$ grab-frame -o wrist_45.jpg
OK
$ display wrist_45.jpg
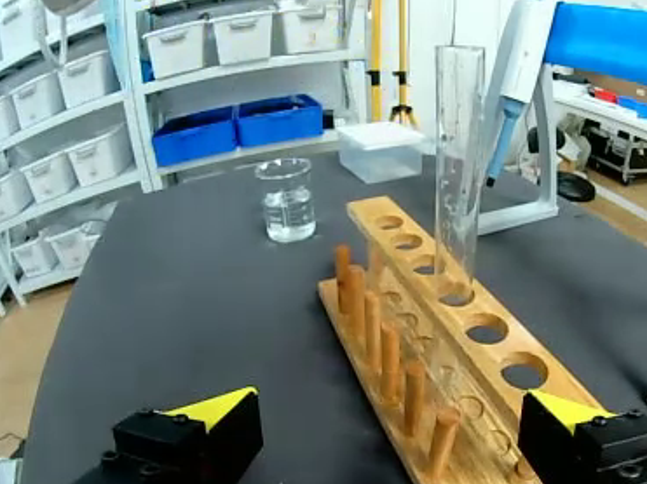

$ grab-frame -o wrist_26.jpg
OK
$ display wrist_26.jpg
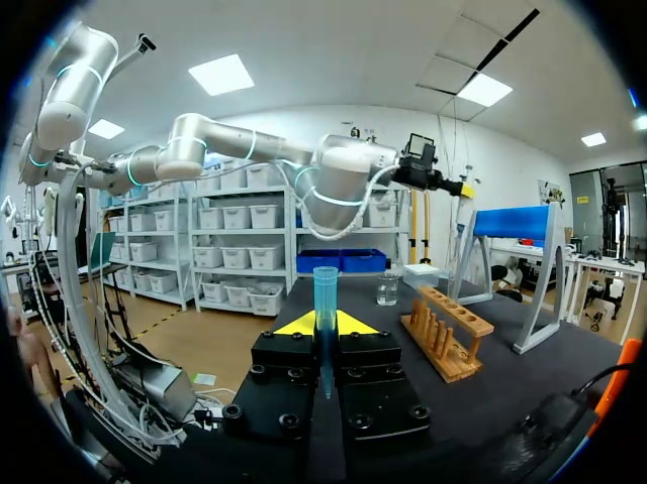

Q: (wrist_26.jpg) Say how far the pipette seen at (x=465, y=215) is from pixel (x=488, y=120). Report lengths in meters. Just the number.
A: 3.35
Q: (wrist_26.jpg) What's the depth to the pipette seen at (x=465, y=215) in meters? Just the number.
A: 0.42
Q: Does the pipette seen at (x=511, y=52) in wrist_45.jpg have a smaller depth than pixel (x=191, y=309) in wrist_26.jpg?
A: yes
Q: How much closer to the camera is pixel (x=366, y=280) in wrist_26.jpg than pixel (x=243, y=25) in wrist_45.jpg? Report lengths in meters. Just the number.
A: 0.54
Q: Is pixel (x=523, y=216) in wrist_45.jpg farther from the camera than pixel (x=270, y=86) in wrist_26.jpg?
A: no
